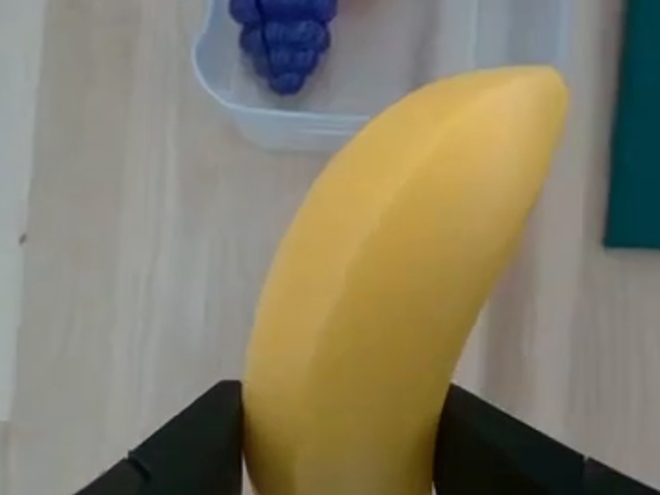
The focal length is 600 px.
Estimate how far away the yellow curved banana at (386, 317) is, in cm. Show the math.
Physical size ≈ 3.2 cm
Edge pixels: (265, 286), (464, 338)
Size in pixels = √((464 − 265)² + (338 − 286)²) = 206 px
Depth = focal length × physical size ÷ size in pixels = 600 × 3.2 ÷ 206 = 9.3 cm
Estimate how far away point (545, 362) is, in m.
0.31
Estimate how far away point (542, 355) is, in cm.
31.1
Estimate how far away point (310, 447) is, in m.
0.09
